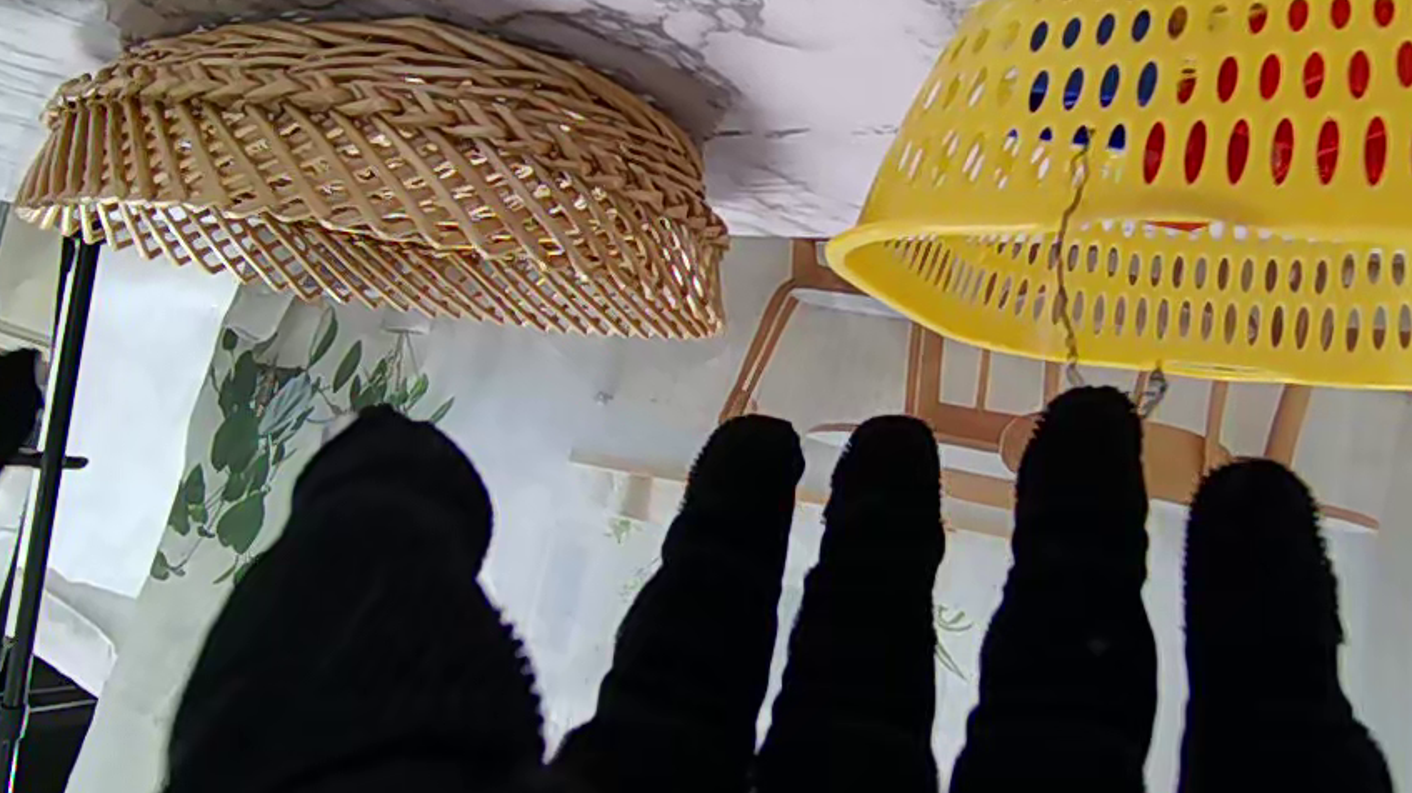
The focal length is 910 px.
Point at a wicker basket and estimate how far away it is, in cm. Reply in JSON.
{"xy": [399, 165], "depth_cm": 26.4}
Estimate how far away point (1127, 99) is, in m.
0.168
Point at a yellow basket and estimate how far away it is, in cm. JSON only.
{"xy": [1294, 124], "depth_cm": 15.4}
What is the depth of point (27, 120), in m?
0.503
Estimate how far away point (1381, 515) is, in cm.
65.5
